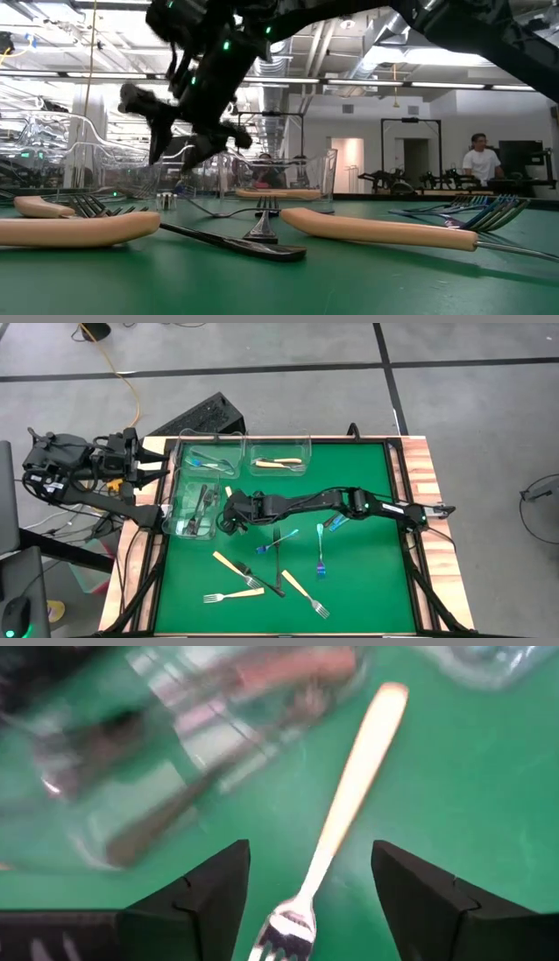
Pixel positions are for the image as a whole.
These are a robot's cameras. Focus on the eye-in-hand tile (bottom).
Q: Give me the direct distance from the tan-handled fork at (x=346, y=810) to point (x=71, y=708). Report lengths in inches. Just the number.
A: 8.7
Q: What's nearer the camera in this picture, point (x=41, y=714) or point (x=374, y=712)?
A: point (x=374, y=712)
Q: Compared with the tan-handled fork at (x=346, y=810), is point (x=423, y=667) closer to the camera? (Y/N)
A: N
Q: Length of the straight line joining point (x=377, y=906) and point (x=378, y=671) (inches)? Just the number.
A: 6.0
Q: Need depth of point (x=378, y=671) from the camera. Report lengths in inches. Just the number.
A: 7.8
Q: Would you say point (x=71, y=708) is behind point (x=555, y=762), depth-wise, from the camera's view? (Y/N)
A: Y
